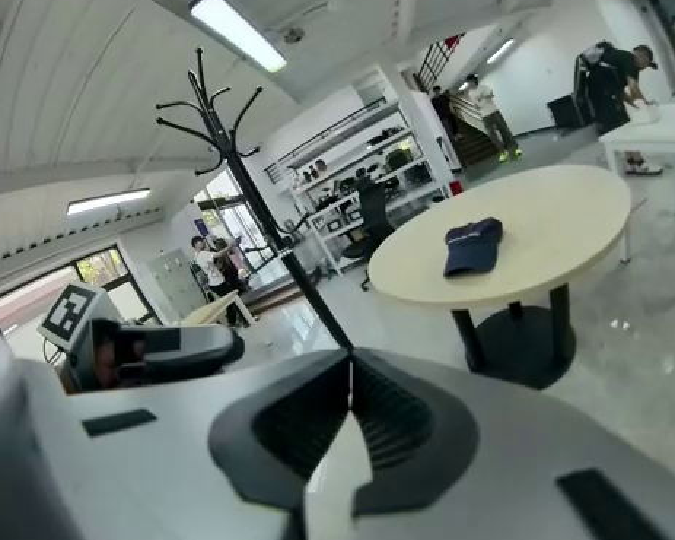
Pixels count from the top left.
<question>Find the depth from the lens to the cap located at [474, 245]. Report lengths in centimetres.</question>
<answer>It's about 46.8 cm away.</answer>
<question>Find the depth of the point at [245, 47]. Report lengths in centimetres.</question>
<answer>It's about 115.0 cm away.</answer>
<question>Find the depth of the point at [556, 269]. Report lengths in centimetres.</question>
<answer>It's about 30.7 cm away.</answer>
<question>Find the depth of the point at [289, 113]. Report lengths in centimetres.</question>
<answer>It's about 294.5 cm away.</answer>
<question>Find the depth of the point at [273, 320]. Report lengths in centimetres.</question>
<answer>It's about 328.4 cm away.</answer>
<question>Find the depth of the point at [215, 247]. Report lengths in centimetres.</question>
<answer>It's about 476.1 cm away.</answer>
